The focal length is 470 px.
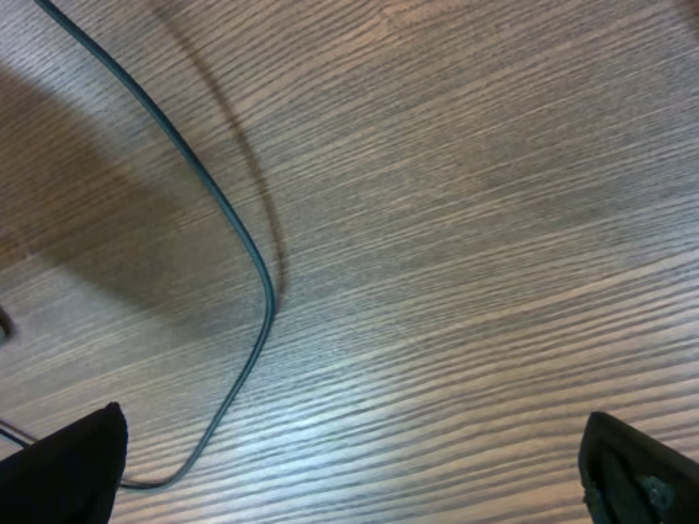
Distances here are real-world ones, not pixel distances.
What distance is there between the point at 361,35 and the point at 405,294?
4.29 inches

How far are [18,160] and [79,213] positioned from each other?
3.8cm

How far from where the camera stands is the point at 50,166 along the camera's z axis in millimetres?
226

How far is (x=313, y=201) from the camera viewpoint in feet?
0.678

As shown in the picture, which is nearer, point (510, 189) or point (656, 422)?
point (510, 189)

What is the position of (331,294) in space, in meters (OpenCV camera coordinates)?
(-0.008, 0.015, 0.221)

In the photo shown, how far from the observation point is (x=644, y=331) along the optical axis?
19.9cm

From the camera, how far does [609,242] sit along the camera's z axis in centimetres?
18.9

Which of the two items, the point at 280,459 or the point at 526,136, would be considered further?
the point at 280,459

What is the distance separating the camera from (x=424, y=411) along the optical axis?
23.4cm

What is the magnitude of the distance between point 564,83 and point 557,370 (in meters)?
0.123

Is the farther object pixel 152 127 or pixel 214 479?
pixel 214 479

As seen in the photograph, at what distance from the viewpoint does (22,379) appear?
280 millimetres

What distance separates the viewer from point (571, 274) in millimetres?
196

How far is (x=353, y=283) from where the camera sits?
8.53 inches

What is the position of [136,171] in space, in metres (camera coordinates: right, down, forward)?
(-0.098, -0.042, 0.218)

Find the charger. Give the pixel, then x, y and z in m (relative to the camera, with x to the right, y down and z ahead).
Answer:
(243, 230), at (-0.048, -0.014, 0.216)
